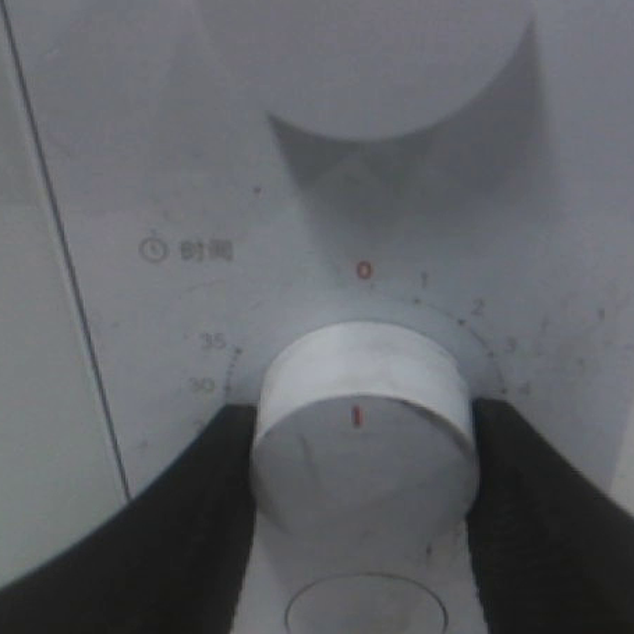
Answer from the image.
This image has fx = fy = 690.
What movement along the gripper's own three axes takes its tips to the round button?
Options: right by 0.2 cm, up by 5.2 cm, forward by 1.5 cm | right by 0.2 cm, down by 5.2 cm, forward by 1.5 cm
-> right by 0.2 cm, down by 5.2 cm, forward by 1.5 cm
